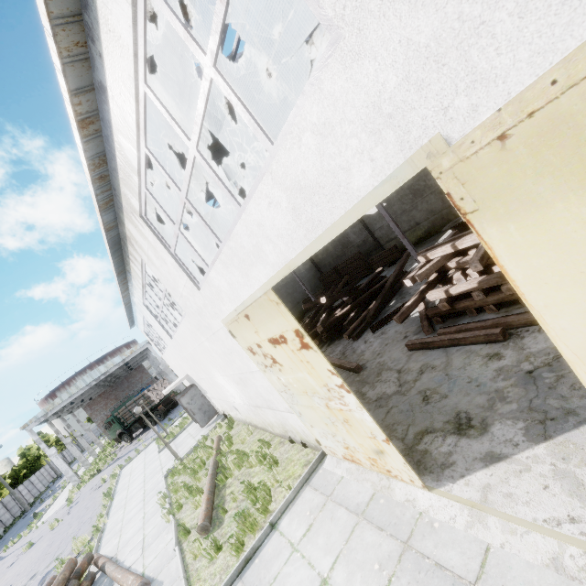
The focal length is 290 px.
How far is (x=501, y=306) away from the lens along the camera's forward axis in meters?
7.28

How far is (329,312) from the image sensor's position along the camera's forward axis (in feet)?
50.6

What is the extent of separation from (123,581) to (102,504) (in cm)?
1289

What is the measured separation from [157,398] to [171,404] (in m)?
1.67

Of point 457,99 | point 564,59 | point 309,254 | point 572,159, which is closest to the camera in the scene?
point 564,59

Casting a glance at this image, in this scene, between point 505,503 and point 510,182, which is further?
point 505,503

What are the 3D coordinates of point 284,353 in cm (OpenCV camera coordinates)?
(-15, 108, 518)

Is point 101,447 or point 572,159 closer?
point 572,159

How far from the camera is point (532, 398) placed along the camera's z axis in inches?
181

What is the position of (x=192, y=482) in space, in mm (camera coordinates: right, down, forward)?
(-3801, 7169, 11109)

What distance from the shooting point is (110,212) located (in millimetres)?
7430

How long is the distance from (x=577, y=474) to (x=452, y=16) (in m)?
4.69

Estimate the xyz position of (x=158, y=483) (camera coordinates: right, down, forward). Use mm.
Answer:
(-6238, 8878, 13625)

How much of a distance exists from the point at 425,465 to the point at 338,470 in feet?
6.88

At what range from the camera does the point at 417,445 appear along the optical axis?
17.4 ft

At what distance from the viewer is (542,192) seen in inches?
53.3

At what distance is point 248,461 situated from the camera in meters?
9.09

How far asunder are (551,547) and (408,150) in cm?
421

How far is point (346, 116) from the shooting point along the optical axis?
2.06 meters

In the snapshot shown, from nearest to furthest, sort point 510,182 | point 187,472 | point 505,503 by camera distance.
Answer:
1. point 510,182
2. point 505,503
3. point 187,472

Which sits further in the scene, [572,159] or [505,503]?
[505,503]

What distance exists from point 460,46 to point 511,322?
20.9ft

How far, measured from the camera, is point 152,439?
24.0 m
